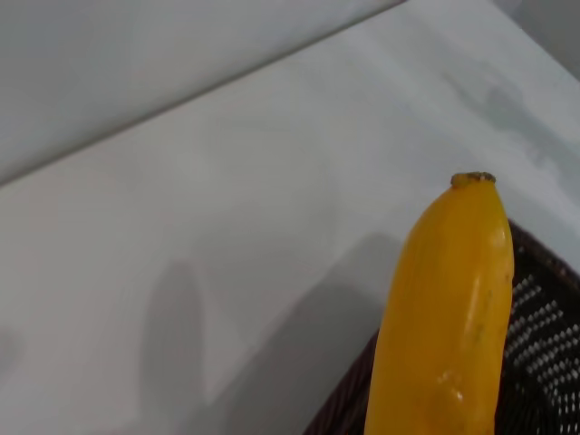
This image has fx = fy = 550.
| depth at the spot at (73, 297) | 361 mm |
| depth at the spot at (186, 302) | 386 mm |
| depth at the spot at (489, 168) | 573 mm |
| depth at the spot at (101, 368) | 345 mm |
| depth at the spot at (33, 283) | 357 mm |
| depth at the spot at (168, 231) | 408 mm |
